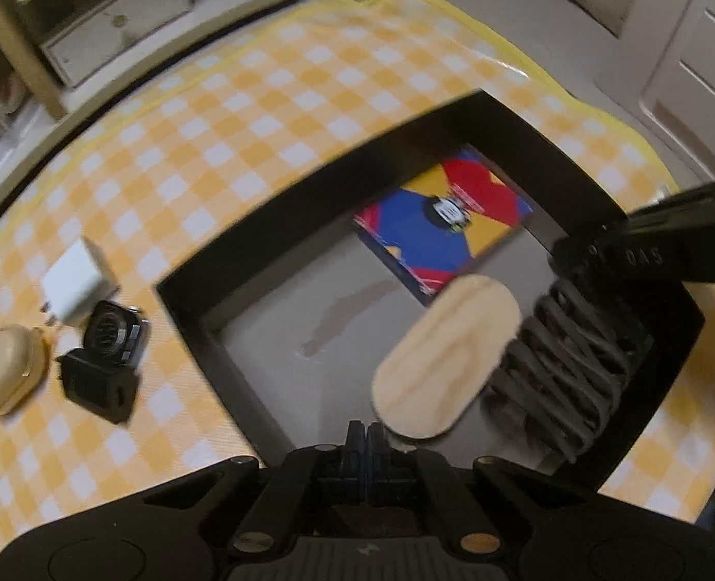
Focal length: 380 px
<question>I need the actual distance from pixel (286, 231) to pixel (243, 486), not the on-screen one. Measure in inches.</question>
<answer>5 inches.</answer>
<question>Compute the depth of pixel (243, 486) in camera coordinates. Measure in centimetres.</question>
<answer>8 centimetres.</answer>
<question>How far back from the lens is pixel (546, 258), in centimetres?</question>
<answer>22 centimetres.</answer>
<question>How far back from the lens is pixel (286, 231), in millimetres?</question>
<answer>184 millimetres.</answer>
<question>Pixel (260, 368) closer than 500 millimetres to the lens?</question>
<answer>Yes.</answer>
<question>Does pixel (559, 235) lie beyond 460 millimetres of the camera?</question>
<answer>No.</answer>
